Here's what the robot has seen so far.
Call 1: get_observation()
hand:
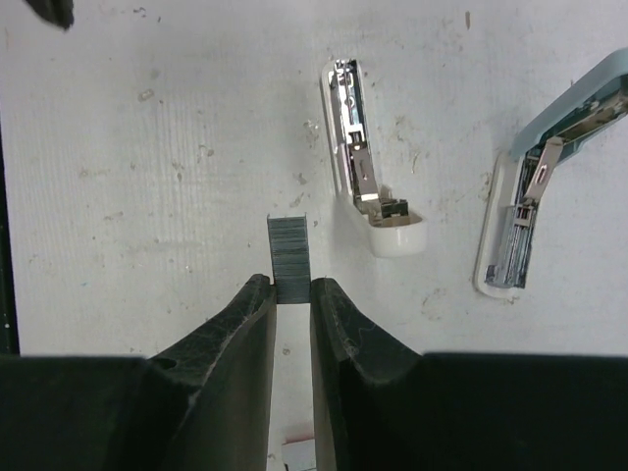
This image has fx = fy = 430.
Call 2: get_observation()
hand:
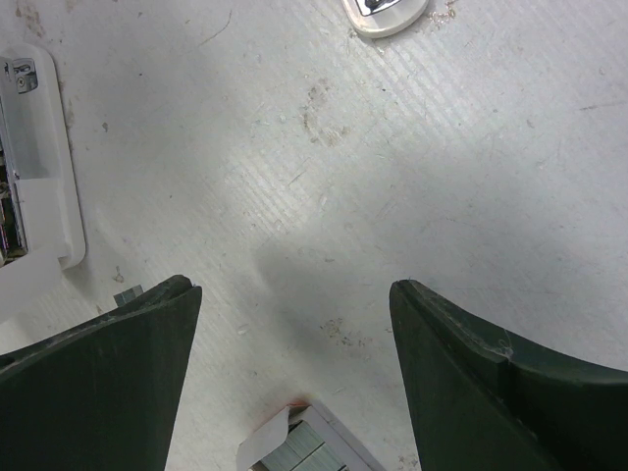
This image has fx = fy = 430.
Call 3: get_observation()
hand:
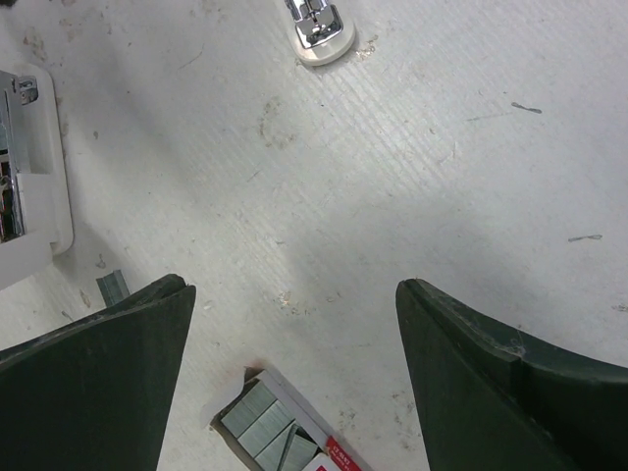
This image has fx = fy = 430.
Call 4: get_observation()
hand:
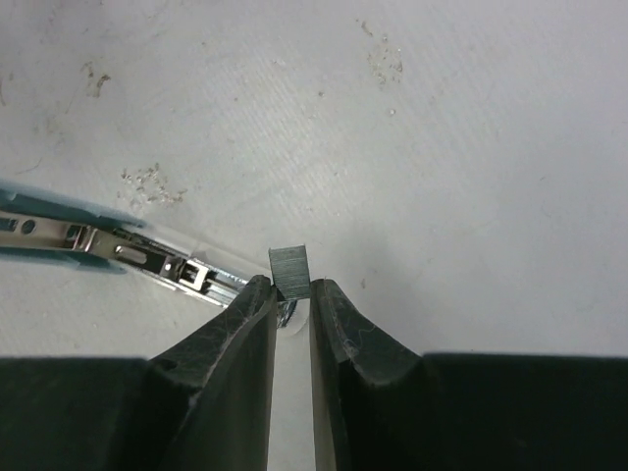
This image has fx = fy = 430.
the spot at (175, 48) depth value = 23.5 cm
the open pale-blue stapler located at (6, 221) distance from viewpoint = 15.1 cm
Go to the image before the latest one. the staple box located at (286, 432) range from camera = 20.8 cm
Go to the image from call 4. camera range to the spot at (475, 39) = 22.8 cm
